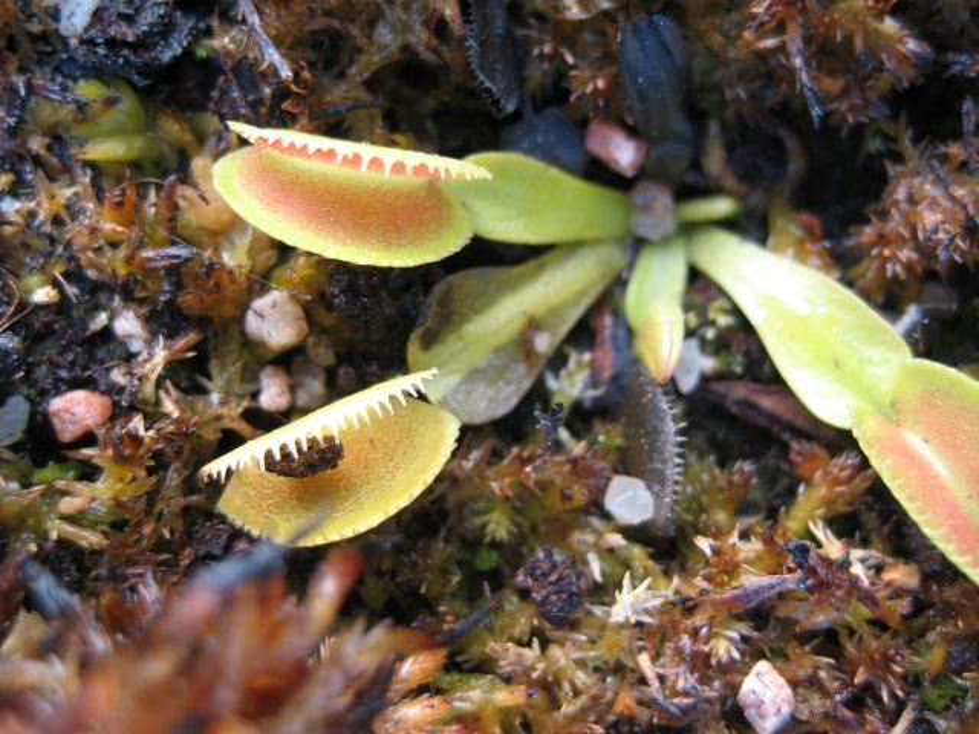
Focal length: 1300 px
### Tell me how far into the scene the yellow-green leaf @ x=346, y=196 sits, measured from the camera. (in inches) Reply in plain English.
The depth of the yellow-green leaf @ x=346, y=196 is 3.2in.

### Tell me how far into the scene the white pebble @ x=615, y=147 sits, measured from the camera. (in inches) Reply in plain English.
The depth of the white pebble @ x=615, y=147 is 3.6in.

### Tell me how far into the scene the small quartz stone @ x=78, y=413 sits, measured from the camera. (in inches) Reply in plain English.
The depth of the small quartz stone @ x=78, y=413 is 3.1in.

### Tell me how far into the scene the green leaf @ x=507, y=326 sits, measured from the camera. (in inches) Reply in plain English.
The depth of the green leaf @ x=507, y=326 is 3.5in.

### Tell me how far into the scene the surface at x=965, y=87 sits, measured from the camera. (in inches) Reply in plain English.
The depth of the surface at x=965, y=87 is 3.4in.

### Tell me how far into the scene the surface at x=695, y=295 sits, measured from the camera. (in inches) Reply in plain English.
The depth of the surface at x=695, y=295 is 3.7in.

